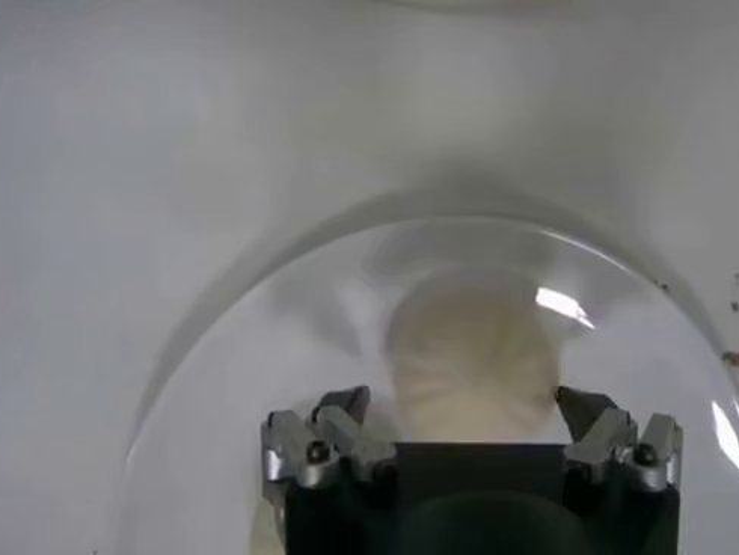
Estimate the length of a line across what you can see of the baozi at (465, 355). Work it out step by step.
True span ≈ 8.8 cm
Edges: (386, 355), (558, 355)
Span in pixels = 558 - 386 = 172 px
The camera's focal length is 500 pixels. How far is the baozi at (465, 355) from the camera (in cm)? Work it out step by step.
Depth = focal length · true span / span in pixels = 500 · 8.8 / 172 = 25.6 cm
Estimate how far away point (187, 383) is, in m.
0.22
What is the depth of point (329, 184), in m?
0.25
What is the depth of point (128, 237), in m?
0.24
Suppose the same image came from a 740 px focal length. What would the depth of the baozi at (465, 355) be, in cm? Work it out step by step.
Depth = focal length · true span / span in pixels = 740 · 8.8 / 172 = 37.9 cm
